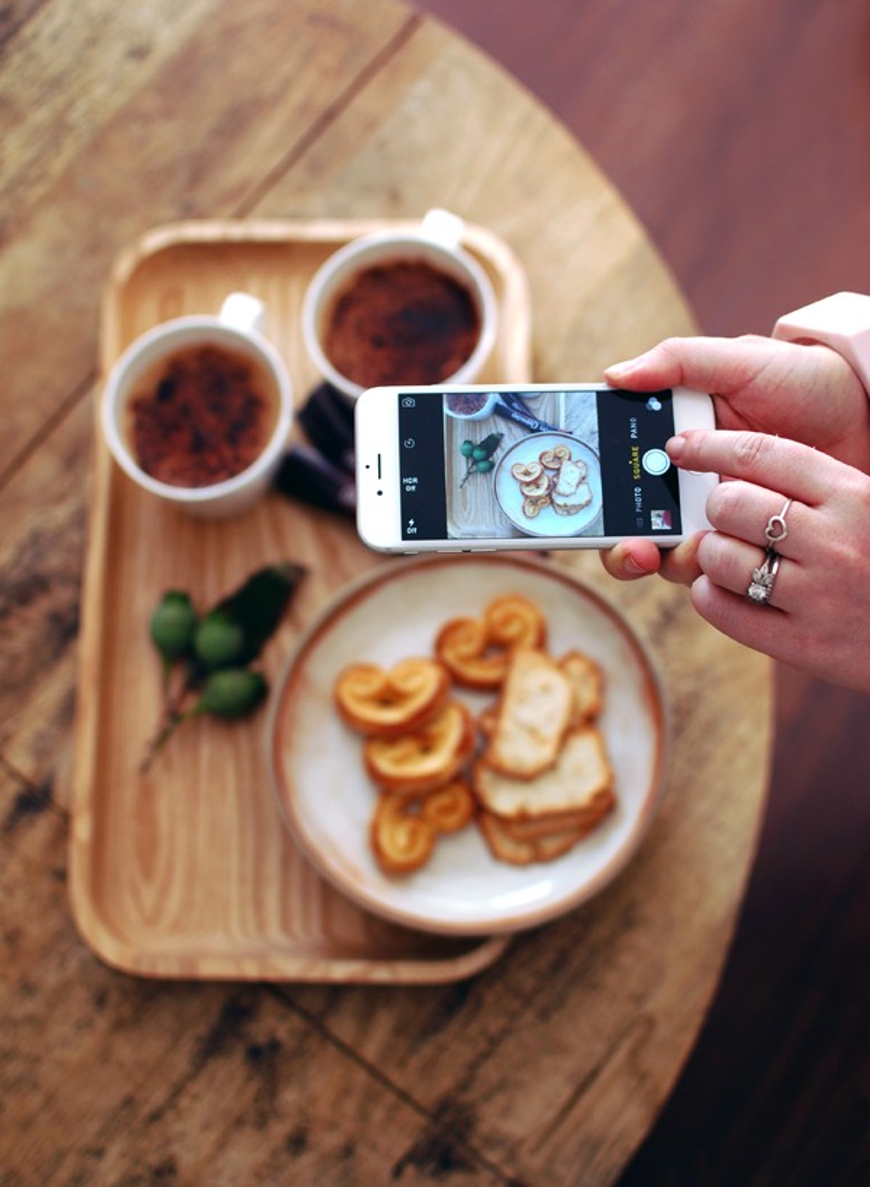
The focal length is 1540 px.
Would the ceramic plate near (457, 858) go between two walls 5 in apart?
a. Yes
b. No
b
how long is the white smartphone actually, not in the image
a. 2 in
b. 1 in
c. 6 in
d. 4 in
c
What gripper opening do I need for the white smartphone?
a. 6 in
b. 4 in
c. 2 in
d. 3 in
d
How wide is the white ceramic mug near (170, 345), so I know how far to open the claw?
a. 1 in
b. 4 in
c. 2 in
b
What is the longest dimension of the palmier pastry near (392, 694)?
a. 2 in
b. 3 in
a
